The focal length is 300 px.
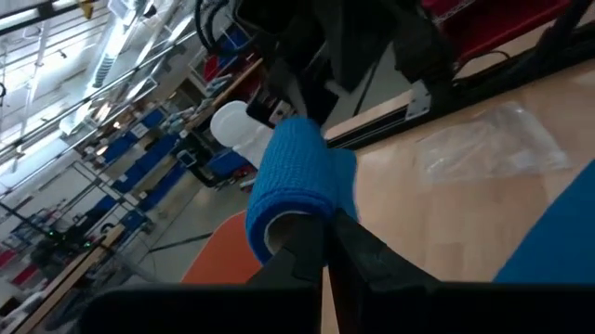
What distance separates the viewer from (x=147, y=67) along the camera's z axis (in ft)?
17.675

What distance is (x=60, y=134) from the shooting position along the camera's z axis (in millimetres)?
4558

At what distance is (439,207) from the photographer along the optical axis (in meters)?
0.408

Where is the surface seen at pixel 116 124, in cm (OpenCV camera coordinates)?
(-305.1, -75.0, 498.2)

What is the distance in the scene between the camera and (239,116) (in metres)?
2.503

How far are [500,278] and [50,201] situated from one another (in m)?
5.142

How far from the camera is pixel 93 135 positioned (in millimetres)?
4769

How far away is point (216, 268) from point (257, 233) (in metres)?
0.482

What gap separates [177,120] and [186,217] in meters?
1.462

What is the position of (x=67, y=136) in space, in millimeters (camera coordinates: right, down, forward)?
(-3590, -508, 4602)

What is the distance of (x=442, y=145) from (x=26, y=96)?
5.559m

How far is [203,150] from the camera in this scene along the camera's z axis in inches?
148.00

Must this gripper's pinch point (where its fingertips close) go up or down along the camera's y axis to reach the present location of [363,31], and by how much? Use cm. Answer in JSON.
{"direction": "up", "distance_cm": 11.2}

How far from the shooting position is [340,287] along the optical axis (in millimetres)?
80

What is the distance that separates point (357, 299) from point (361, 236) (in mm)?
16

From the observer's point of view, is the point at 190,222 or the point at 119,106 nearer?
the point at 190,222

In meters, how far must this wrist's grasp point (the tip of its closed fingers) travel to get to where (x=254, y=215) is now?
0.028

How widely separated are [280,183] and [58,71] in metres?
5.717

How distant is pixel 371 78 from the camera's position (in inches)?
138.07

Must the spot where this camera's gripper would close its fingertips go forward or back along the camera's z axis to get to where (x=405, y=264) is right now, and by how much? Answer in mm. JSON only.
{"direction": "back", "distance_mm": 47}

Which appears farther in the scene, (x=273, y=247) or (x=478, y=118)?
(x=478, y=118)

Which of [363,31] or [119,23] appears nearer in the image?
[363,31]

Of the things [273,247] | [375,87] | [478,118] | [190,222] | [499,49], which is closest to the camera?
[273,247]

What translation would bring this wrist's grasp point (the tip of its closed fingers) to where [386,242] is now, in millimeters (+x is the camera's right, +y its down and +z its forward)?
(114, 85, 319)

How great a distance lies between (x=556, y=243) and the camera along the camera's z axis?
28.1 cm

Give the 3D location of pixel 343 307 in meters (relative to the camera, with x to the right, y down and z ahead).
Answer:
(0.012, 0.037, 0.080)

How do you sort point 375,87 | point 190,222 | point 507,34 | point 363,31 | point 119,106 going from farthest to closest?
point 119,106, point 190,222, point 375,87, point 507,34, point 363,31
